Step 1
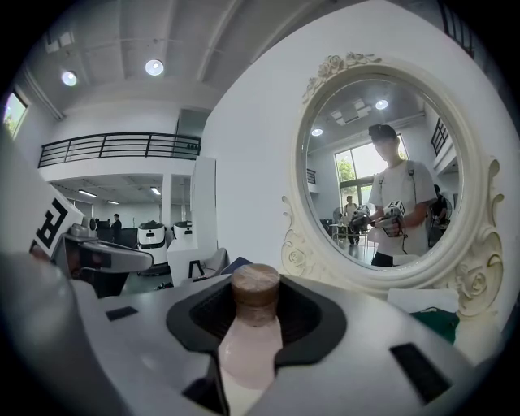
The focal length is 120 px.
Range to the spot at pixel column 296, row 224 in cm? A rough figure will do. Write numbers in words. Forty-one centimetres.
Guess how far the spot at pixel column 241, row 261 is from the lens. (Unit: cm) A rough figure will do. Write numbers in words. Eighty-one centimetres.
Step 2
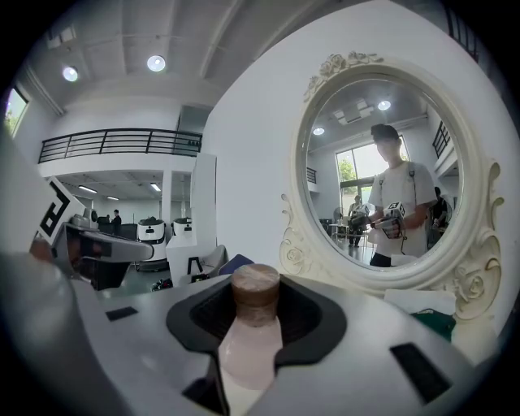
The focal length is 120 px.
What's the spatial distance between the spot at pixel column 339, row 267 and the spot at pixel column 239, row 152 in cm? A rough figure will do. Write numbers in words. Ninety-one centimetres.
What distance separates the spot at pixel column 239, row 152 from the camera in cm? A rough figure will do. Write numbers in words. Eighty-six centimetres.
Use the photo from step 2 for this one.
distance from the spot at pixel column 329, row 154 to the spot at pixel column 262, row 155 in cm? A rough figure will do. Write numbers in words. Thirty-five centimetres.
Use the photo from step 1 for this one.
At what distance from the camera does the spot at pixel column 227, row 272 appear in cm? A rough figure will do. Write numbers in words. Eighty-four centimetres.
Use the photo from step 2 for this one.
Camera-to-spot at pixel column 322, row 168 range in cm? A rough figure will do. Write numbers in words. Thirty-six centimetres.
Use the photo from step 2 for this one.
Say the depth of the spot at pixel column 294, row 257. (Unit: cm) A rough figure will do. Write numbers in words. Forty centimetres.
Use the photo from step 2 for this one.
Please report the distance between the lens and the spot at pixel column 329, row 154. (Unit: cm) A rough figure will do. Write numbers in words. Thirty-three centimetres.
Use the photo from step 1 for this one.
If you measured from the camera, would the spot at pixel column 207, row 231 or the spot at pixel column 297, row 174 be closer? The spot at pixel column 297, row 174.
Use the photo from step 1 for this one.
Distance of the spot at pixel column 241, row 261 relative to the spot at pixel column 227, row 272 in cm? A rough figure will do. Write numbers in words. Fifteen centimetres.
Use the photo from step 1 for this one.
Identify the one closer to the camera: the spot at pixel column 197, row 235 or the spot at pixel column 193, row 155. The spot at pixel column 197, row 235.
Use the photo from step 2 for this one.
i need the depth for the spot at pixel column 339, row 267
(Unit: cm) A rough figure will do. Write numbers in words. Twenty-eight centimetres.
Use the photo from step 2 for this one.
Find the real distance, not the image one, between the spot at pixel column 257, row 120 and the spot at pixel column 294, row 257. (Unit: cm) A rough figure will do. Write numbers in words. Seventy-five centimetres.
